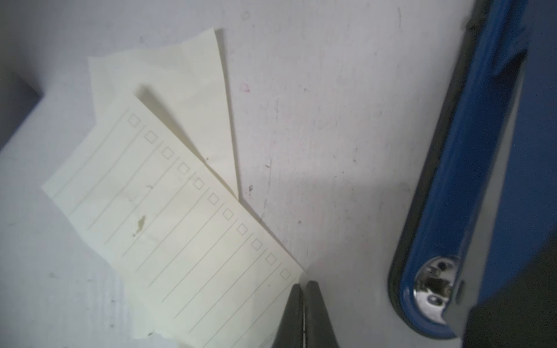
Q1. Give the distance from the end effector fingertips to the lined cream receipt seen at 211,274. (in meters) Round it.
A1. 0.04 m

